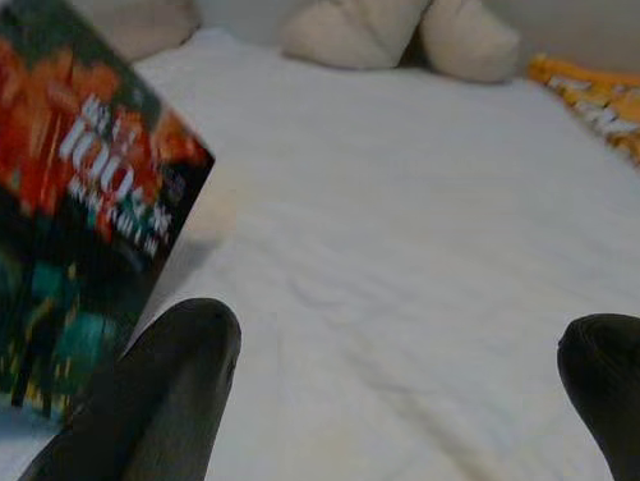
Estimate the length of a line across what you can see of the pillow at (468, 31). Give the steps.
Real size: about 18.5 cm
Opposite edges: (422, 26), (518, 38)
Apparent size = sqrt((518 - 422)^2 + (38 - 26)^2) = 97 px
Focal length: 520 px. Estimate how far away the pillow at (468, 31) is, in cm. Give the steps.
Distance from the camera = focal length * real size / apparent size = 520 * 18.5 / 97 = 99.2 cm
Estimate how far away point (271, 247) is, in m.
0.42
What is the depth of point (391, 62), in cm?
101.0
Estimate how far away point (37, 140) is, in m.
0.26
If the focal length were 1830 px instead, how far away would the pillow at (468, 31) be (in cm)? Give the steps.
Distance from the camera = focal length * real size / apparent size = 1830 * 18.5 / 97 = 349.0 cm
